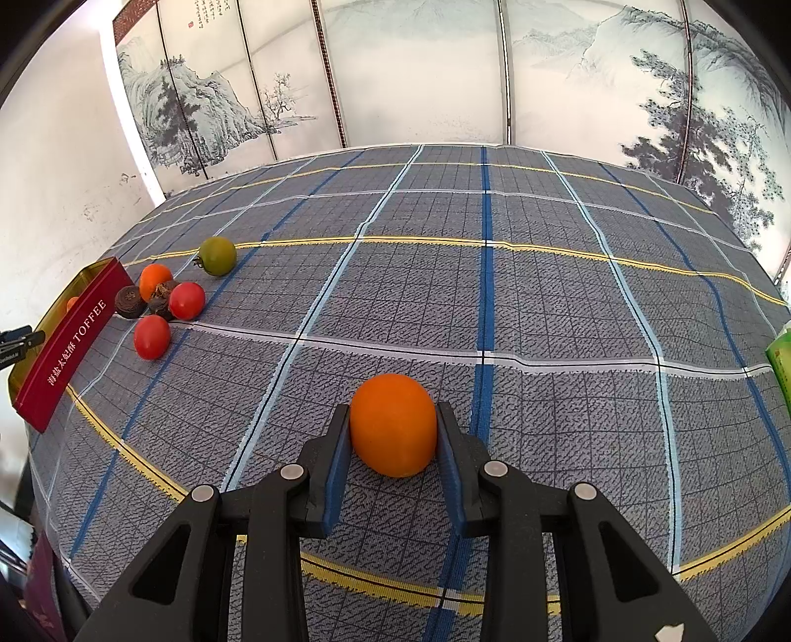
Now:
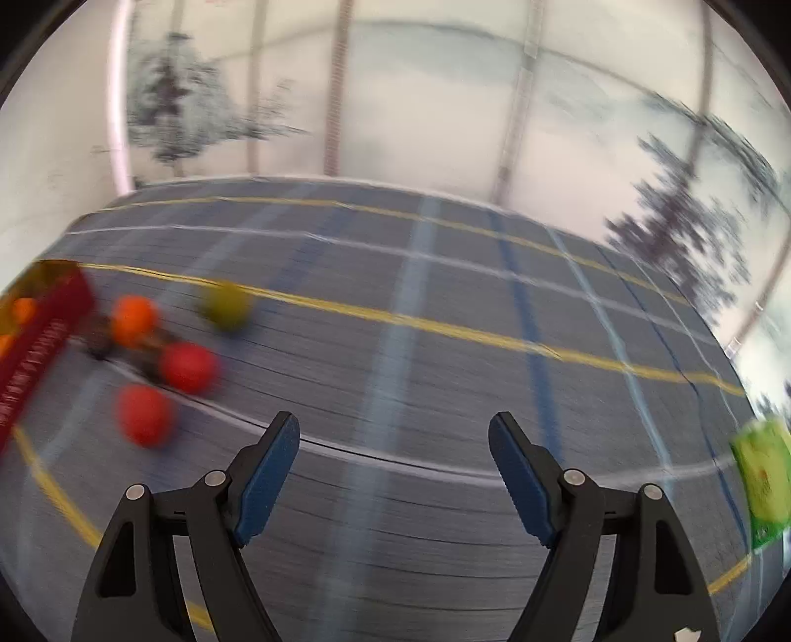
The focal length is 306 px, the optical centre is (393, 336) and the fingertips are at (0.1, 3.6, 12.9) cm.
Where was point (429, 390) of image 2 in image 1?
[365, 286]
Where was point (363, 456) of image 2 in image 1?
[302, 339]
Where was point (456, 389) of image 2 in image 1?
[393, 282]
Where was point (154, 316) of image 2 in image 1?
[167, 275]
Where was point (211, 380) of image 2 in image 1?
[203, 307]
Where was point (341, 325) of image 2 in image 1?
[307, 253]
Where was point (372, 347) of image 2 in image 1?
[329, 263]
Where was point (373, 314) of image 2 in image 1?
[337, 240]
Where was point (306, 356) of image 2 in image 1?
[275, 278]
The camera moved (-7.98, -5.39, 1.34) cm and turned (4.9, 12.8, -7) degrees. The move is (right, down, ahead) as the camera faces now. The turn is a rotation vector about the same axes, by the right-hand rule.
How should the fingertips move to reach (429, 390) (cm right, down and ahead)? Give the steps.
Match in image 1: (365, 286)
Lens distortion: small
Without the rotation = (365, 286) rotated by (-4.9, -12.8, 7) degrees = (299, 304)
Shift in x = 299 - 429 = -130 px
Pixels from centre = 299 - 393 = -94 px
Depth = (focal length * move right - pixels from centre * move ahead) / shift = (306 * (-7.98) - (-94) * 1.34) / (-130) = (-2441.88 - (-125.96)) / (-130) = -2315.92 / (-130) = 17.8 cm
Right of the camera = (x - centre x) * depth / focal length = (429 - 393) * 17.8 / 306 = 2.1 cm
Down from the camera = (y - centre y) * depth / focal length = (390 - 336) * 17.8 / 306 = 3.1 cm
From the fingertips = (right, down, depth) - fingertips = (2.1, 3.1, 17.8) - (0.1, 3.6, 12.9) = (2.0, -0.5, 4.9) cm
Between the fingers? no
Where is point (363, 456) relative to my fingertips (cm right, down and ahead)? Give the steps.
Match in image 1: (302, 339)
Lens distortion: small
Without the rotation = (302, 339) rotated by (-4.9, -12.8, 7) degrees = (219, 350)
Shift in x = 219 - 363 = -144 px
Pixels from centre = 219 - 393 = -174 px
Depth = (focal length * move right - pixels from centre * move ahead) / shift = (306 * (-7.98) - (-174) * 1.34) / (-144) = (-2441.88 - (-233.16)) / (-144) = -2208.72 / (-144) = 15.3 cm
Right of the camera ~ -1.6 cm
Down from the camera ~ 6.4 cm
From the fingertips = (right, down, depth) - fingertips = (-1.6, 6.4, 15.3) - (0.1, 3.6, 12.9) = (-1.7, 2.8, 2.4) cm
Between the fingers? no
